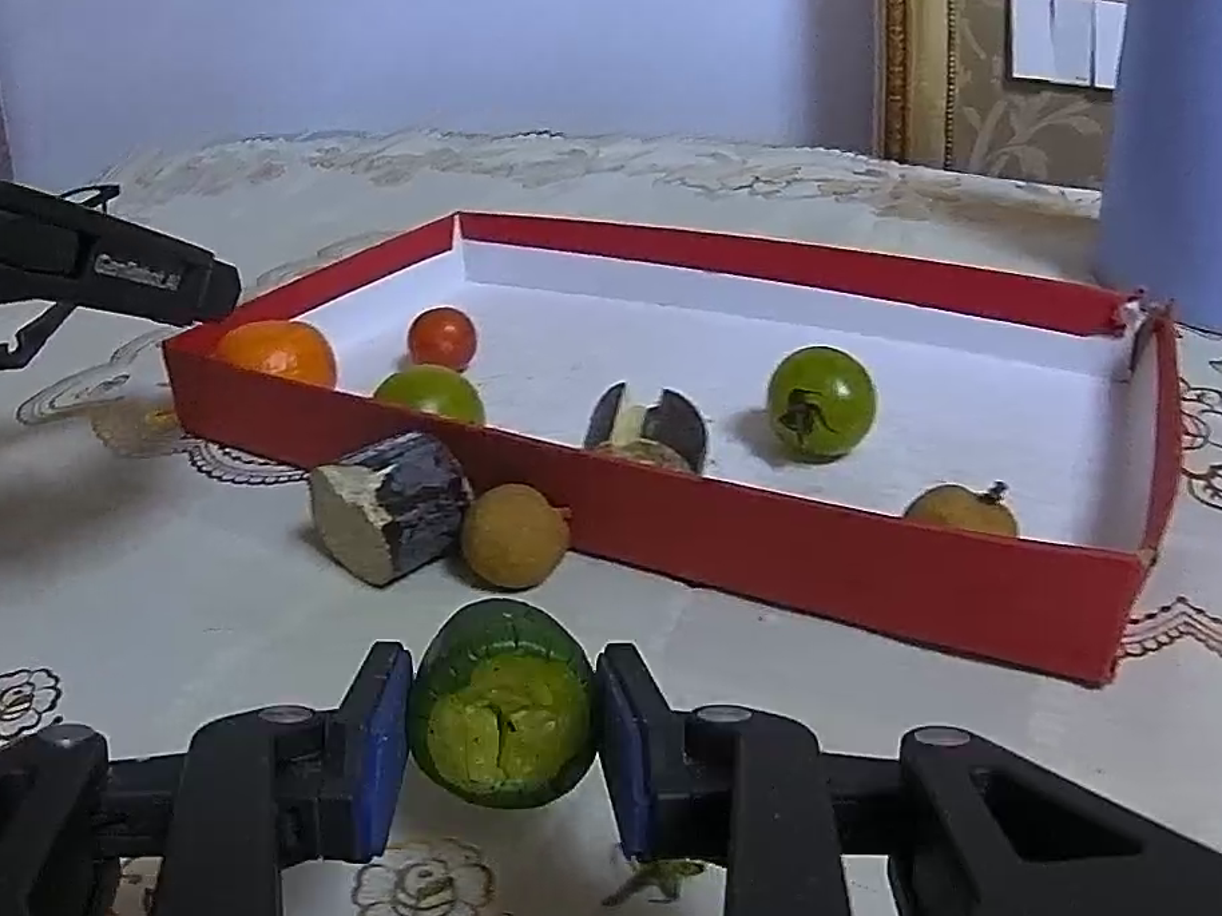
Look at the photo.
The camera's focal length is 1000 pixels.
depth reading for the red box at (1044, 373): 34.4cm
the small brown fruit at (516, 536) breadth: 2.6cm
more remote of the red tomato at (443, 337) and the small brown fruit at (516, 536): the red tomato
